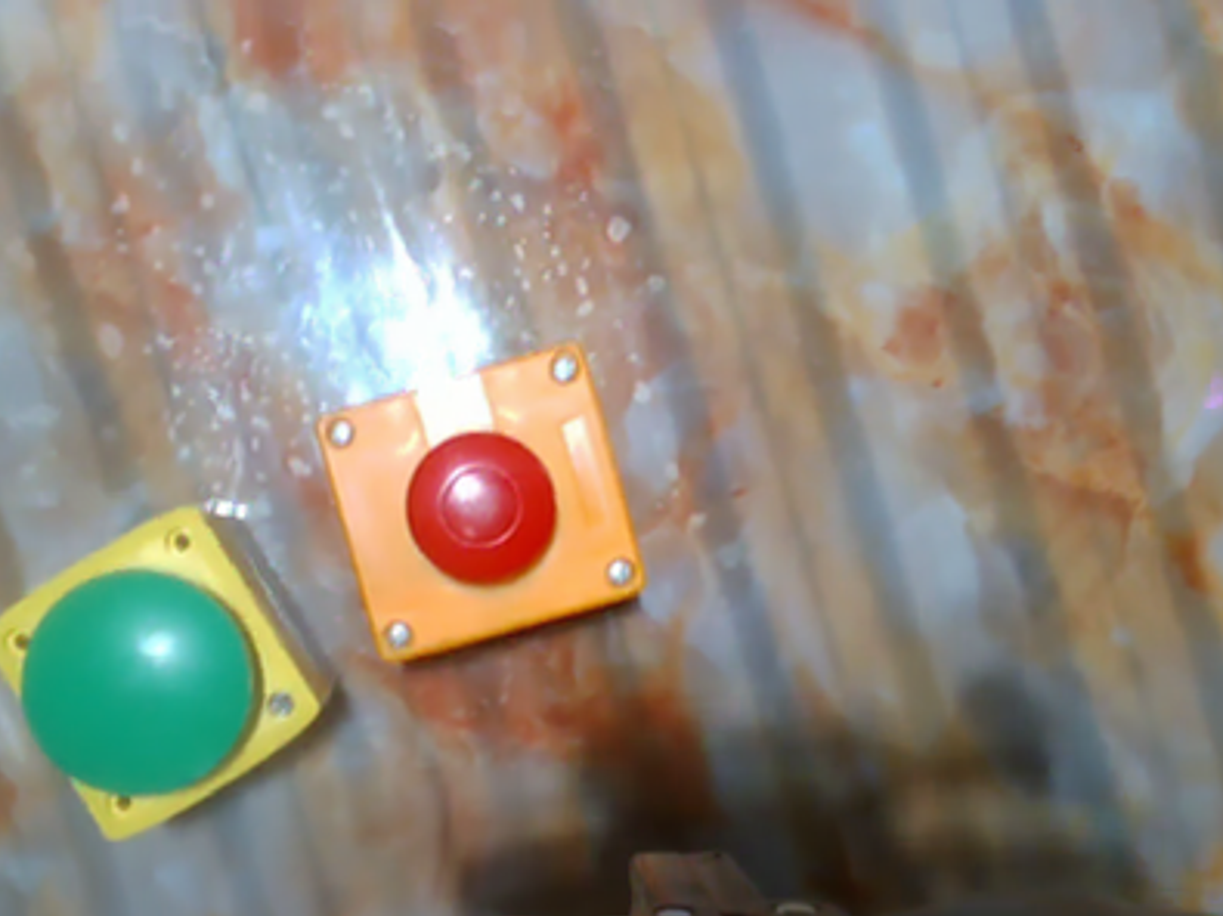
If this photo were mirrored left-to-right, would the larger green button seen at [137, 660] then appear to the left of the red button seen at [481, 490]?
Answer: no
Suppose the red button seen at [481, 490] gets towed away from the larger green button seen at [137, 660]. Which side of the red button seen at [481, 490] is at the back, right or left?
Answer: left
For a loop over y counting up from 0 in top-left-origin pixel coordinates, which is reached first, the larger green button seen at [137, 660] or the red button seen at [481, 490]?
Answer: the red button
